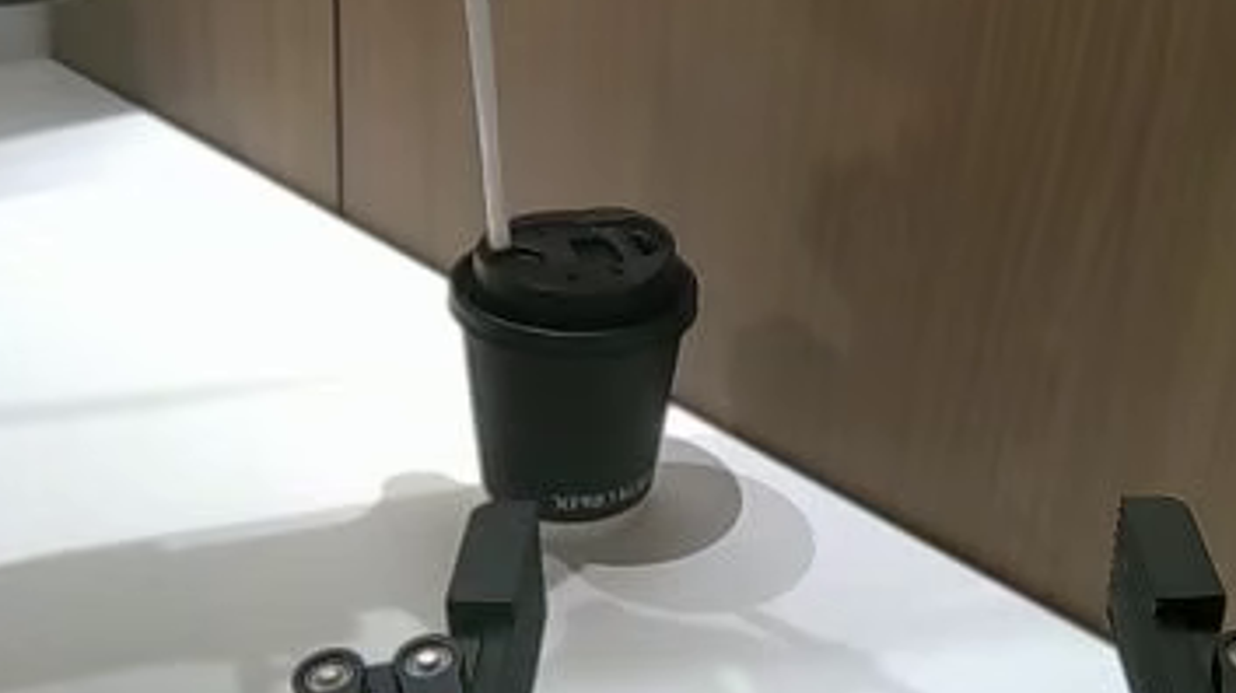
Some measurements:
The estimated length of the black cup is 11.2 cm.
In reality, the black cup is 7.0 cm wide.
